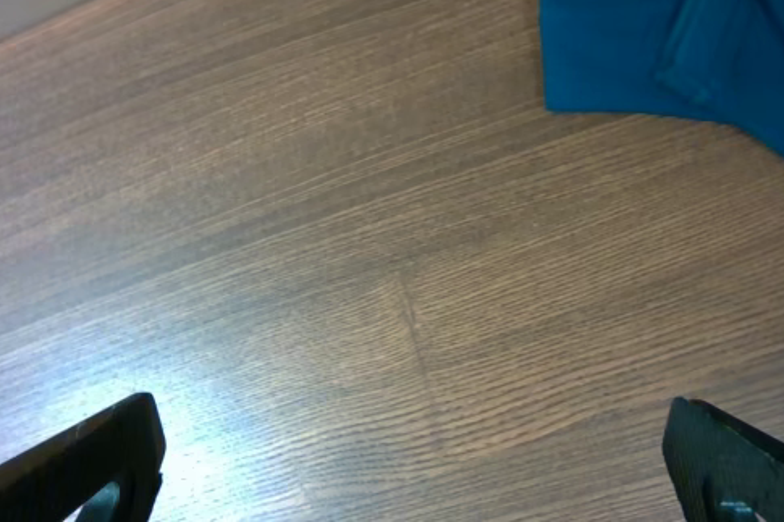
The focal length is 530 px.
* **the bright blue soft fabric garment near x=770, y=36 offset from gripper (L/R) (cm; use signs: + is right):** +17.8
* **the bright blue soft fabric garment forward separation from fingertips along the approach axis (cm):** 21.7
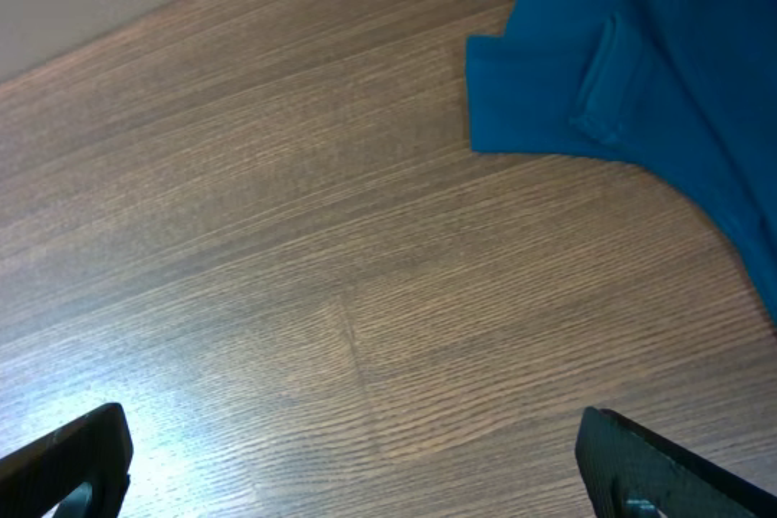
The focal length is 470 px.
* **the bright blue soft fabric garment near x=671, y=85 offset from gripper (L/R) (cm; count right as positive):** +17.8
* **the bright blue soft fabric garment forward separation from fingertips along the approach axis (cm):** 21.7
